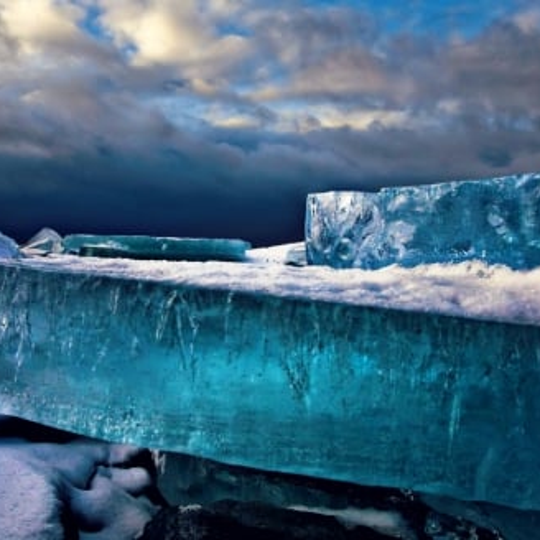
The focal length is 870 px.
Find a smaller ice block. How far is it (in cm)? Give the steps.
Location: (155, 247)
Endpoints: (65, 244), (247, 249)
Size in pixels = √((247 − 65)² + (249 − 244)²) = 182 px
Actual size ≈ 90.0 cm
Distance = focal length × actual size / size in pixels = 870 × 90.0 / 182 = 430.2 cm
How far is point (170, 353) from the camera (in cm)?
262.2
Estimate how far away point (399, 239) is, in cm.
307.4
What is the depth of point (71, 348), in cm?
271.3
